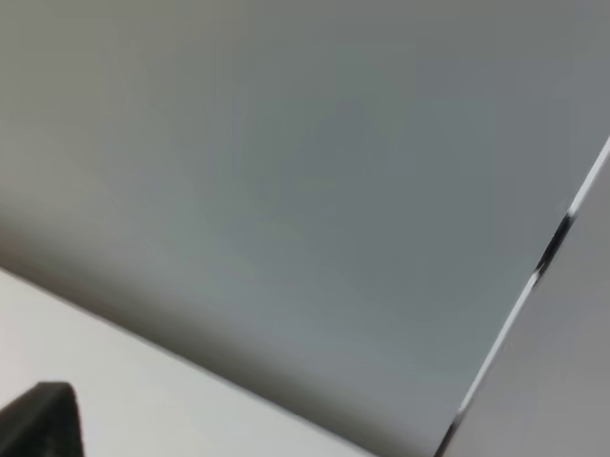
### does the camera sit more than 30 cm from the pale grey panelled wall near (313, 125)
Yes

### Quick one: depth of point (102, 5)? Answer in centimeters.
Approx. 42.3 cm

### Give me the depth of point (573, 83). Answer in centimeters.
Approx. 33.4 cm

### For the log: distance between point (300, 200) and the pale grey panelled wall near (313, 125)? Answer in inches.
Approx. 2.0 in

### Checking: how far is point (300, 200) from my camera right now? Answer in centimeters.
Approx. 43.8 cm

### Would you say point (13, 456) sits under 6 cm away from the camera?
No

